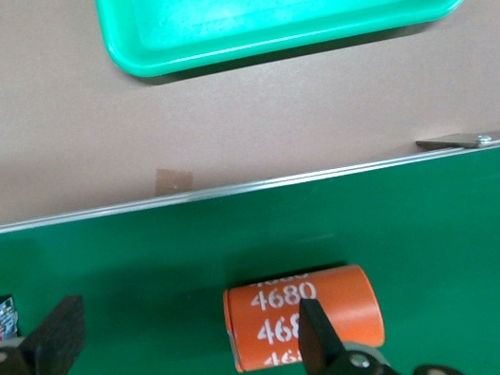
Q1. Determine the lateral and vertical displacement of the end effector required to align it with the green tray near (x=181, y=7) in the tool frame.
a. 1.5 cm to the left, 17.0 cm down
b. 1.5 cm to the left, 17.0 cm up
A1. b

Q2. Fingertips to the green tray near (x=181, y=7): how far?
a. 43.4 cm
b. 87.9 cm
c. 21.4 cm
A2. c

